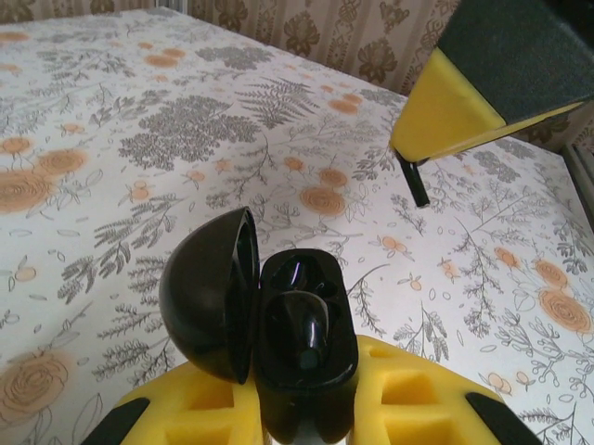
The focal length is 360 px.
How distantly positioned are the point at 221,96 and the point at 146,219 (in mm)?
223

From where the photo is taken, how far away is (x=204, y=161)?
12.19 inches

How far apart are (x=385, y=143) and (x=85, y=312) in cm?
34.3

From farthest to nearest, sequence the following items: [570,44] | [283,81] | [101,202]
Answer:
[283,81] → [101,202] → [570,44]

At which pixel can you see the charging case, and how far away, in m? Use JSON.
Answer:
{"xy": [306, 375], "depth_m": 0.062}

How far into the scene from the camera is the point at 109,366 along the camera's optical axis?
0.551 feet

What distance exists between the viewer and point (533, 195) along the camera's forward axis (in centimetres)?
40.5

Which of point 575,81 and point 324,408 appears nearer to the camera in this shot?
point 324,408

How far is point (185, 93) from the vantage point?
401 mm

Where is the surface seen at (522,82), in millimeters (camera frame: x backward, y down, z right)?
(-114, -45, 71)

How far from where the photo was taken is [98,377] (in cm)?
16.3

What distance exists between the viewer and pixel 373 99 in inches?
20.45

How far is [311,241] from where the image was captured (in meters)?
0.265

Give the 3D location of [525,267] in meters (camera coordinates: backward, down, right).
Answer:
(-0.299, 0.037, 0.188)

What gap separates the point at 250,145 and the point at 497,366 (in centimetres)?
26.8

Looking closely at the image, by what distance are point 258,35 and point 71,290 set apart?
1.981ft

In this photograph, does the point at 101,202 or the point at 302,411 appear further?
the point at 101,202

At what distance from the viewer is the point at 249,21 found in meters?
0.652
